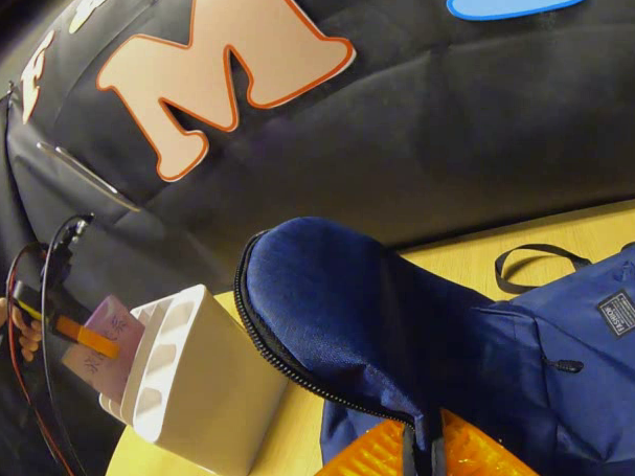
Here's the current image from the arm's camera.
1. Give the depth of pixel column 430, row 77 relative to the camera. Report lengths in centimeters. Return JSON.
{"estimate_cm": 33.1}
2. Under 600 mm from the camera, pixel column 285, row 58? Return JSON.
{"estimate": true}
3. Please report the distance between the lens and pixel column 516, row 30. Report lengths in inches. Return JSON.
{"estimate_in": 10.0}
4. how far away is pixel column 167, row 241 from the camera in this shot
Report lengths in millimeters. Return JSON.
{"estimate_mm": 693}
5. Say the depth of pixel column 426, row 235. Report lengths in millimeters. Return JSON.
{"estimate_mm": 488}
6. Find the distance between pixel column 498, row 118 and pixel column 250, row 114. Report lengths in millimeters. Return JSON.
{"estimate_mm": 326}
